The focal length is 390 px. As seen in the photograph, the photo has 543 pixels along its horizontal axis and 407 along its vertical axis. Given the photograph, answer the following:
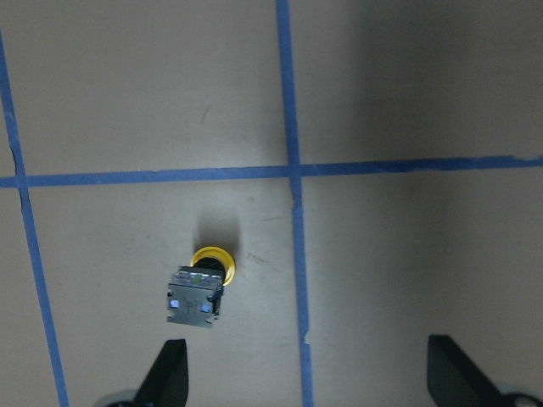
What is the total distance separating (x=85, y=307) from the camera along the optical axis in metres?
0.335

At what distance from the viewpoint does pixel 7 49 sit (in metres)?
0.292

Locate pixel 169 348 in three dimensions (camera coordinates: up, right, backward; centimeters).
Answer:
(-5.1, -3.7, -13.7)

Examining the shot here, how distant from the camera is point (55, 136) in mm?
304

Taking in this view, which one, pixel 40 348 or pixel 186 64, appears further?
pixel 40 348

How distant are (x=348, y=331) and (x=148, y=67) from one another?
0.261m

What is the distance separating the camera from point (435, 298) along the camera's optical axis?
12.46 inches

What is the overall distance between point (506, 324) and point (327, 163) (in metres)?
0.198

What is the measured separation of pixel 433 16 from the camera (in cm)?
27.2

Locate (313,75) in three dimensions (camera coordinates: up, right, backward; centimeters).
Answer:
(9.3, 2.8, -28.4)

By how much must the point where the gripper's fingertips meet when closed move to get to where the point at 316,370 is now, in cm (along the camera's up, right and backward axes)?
(-8.6, 2.3, -17.6)

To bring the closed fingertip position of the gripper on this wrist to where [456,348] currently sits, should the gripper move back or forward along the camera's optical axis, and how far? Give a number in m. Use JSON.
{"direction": "back", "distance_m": 0.027}

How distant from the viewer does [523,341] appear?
12.62 inches

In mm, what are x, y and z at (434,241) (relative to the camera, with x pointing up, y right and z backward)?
(-30, 125, -306)

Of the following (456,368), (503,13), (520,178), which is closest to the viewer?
(456,368)

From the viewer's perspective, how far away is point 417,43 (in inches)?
10.87

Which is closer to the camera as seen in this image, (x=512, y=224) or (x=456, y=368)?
(x=456, y=368)

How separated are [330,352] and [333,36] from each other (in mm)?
250

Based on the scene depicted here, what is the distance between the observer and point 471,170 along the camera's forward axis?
0.293 metres

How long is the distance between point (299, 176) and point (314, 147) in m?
0.024

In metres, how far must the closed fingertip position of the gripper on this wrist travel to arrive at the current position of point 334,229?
0.157

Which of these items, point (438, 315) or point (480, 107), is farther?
point (438, 315)

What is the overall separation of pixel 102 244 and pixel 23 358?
13.7 centimetres

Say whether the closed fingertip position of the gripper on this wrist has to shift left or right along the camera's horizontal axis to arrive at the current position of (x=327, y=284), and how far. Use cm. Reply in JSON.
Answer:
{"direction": "right", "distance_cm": 3.1}

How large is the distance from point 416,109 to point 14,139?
309mm

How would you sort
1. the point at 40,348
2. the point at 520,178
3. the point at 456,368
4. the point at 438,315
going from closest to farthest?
1. the point at 456,368
2. the point at 520,178
3. the point at 438,315
4. the point at 40,348

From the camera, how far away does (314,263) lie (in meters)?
0.316
